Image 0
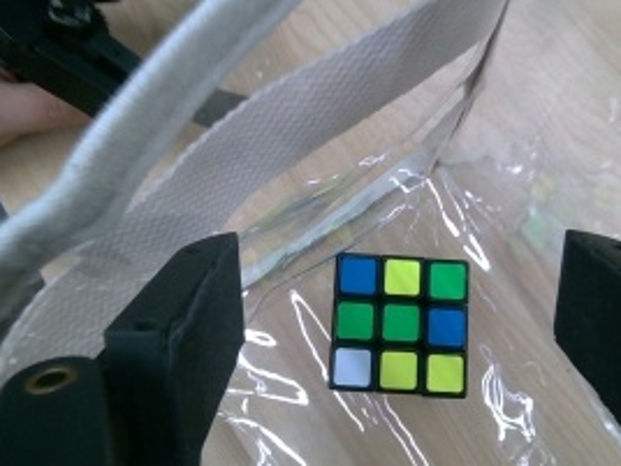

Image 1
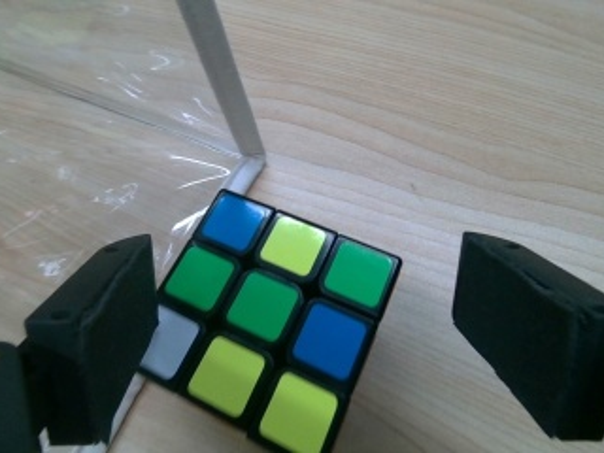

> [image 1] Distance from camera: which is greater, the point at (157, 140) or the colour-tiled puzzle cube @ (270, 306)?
The point at (157, 140).
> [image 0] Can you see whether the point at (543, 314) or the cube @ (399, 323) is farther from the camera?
The point at (543, 314).
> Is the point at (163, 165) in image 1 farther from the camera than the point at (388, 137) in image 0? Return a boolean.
False
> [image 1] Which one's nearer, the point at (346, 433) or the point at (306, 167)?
The point at (346, 433).
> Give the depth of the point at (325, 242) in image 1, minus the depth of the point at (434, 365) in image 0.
-71 millimeters.
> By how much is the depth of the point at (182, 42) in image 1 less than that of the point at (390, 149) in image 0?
45 millimeters.
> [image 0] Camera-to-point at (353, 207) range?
274 millimeters.
